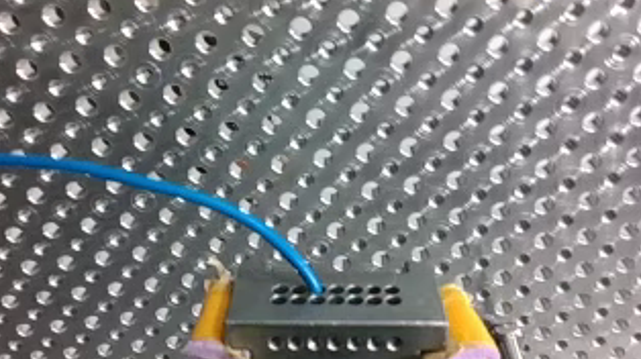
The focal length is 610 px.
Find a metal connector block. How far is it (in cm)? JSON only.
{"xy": [372, 321], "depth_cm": 11.2}
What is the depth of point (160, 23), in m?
0.256
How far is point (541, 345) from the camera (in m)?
0.337
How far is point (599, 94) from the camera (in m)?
0.267
